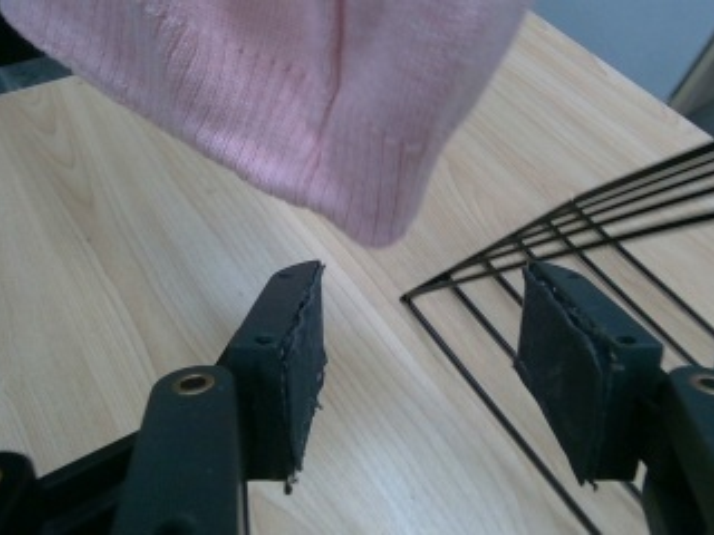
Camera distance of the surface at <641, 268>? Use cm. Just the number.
32.6
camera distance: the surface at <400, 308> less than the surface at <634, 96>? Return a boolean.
true
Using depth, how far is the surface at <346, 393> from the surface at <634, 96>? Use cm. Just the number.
39.3
